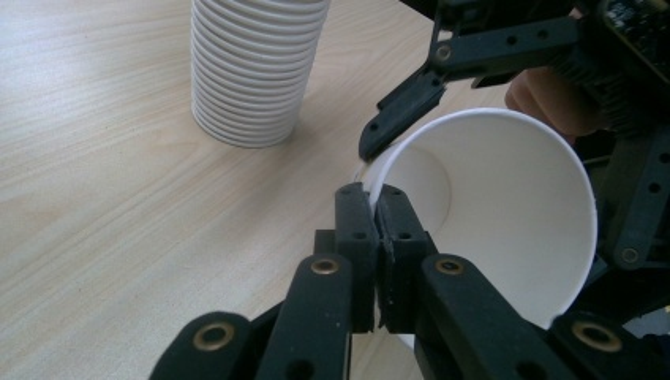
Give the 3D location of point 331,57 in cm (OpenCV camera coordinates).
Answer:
(-0.4, -13.1, 33.9)

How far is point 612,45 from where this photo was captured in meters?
0.112

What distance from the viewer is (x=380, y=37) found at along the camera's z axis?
0.408 meters

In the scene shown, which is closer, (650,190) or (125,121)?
(650,190)

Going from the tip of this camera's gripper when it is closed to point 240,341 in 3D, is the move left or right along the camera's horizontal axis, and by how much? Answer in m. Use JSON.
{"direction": "left", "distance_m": 0.024}

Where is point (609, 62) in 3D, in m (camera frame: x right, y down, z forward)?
(0.093, -0.043, 0.116)

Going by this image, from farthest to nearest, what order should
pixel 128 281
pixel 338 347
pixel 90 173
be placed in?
pixel 90 173, pixel 128 281, pixel 338 347

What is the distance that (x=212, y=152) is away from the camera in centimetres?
21.5

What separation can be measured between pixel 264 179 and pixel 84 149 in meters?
0.100

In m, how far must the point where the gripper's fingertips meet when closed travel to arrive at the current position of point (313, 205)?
0.103

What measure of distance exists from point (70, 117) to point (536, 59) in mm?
239

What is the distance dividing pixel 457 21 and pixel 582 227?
9.2 centimetres

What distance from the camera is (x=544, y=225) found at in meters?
0.097

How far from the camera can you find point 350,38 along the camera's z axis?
380 mm

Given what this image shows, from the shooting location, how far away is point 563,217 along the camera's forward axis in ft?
0.308

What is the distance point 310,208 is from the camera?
0.694 ft

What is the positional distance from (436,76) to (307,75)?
0.110 m

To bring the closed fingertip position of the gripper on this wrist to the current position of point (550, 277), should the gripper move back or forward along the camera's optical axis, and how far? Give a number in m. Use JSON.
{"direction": "back", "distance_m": 0.019}

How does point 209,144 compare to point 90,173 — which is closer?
point 90,173

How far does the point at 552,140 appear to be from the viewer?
0.095m

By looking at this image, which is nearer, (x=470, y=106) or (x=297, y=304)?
(x=297, y=304)

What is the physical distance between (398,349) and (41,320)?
15.5 cm

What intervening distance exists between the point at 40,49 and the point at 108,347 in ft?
0.678

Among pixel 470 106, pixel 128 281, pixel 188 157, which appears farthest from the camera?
pixel 470 106

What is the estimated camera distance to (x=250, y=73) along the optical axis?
0.188m

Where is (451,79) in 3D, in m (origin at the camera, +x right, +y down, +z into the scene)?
(0.044, -0.041, 0.129)

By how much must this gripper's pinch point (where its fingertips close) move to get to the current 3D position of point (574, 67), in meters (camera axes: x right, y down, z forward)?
(0.073, -0.050, 0.003)
